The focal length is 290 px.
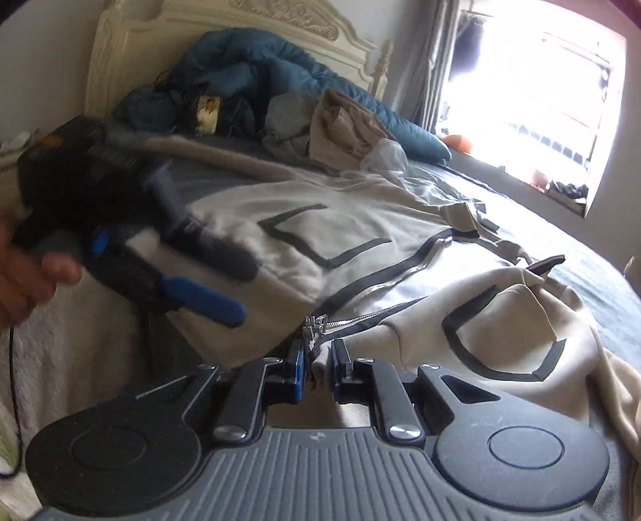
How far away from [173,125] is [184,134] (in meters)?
0.09

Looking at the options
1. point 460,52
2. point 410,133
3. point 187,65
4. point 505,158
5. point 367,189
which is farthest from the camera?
point 505,158

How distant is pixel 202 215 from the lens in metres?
0.32

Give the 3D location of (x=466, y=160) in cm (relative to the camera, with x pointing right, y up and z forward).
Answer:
(115.2, 89.1, 200.4)

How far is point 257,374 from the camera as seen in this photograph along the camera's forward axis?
3.24 inches

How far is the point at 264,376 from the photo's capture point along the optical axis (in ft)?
0.28

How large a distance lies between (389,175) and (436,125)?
192.6 centimetres

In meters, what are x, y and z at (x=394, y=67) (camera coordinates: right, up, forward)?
(0.574, 1.583, 1.833)

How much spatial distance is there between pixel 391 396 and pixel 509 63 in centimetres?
305.6

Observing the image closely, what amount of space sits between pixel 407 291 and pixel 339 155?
0.53 metres

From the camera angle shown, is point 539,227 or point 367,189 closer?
point 367,189

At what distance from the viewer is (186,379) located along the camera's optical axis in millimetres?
77

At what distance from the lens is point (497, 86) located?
194.4cm

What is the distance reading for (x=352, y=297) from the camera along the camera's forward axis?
0.25 meters

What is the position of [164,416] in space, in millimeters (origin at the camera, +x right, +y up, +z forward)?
(-36, -33, 58)

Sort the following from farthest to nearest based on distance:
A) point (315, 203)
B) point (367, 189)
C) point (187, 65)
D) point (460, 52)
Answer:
1. point (460, 52)
2. point (187, 65)
3. point (367, 189)
4. point (315, 203)

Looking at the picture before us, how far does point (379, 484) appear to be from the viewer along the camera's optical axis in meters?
0.04

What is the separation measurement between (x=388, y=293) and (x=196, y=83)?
3.077 ft

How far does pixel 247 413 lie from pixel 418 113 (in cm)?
242.0

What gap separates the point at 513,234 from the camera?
0.66m

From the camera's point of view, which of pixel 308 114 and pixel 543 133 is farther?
pixel 543 133

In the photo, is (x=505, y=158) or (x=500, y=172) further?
(x=505, y=158)

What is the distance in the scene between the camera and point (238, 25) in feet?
3.20
